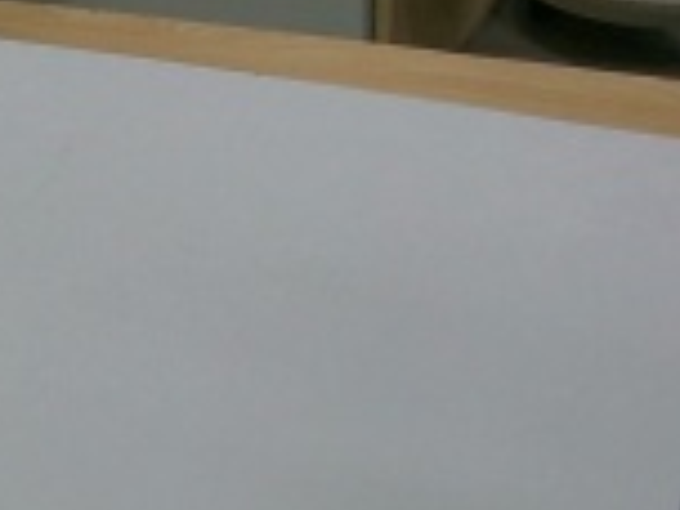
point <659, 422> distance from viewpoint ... 294 mm
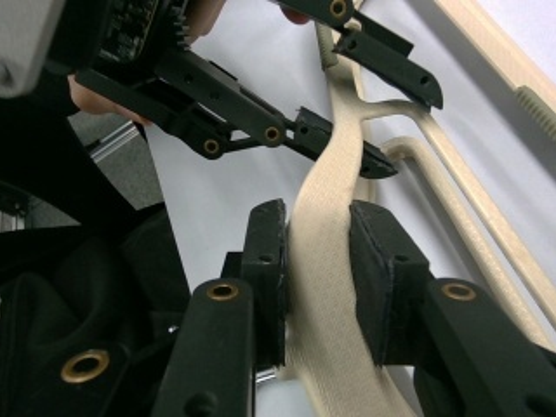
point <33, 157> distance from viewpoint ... 347 mm
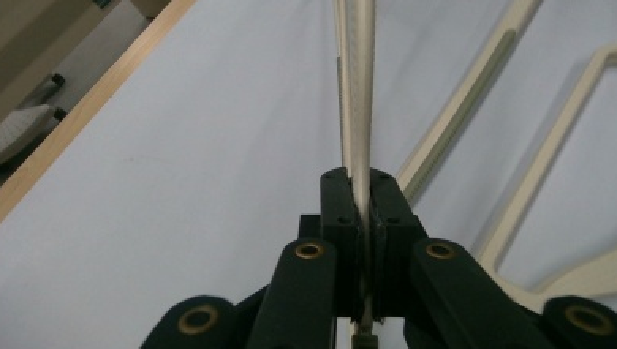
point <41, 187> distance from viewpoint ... 324 mm
